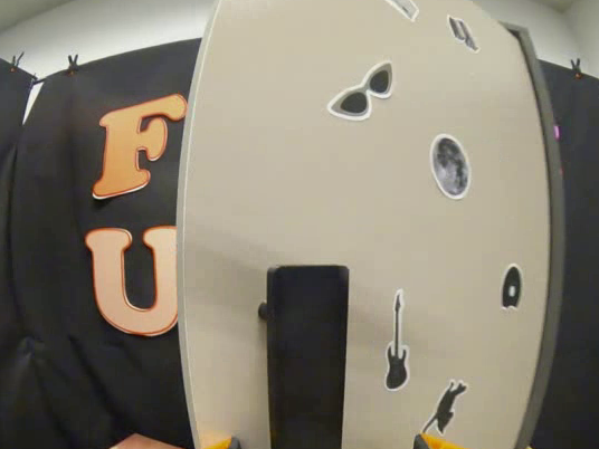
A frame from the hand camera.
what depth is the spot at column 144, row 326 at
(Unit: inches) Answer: The depth is 32.4 in.
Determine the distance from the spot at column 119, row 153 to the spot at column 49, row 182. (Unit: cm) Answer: Roughly 25.8 cm.
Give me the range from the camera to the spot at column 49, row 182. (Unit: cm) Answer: 91.6 cm or so.
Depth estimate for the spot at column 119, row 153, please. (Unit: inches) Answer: That's 36.2 in.
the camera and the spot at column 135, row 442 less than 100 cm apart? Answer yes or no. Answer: yes
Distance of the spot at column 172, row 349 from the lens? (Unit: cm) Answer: Somewhere near 80.8 cm.
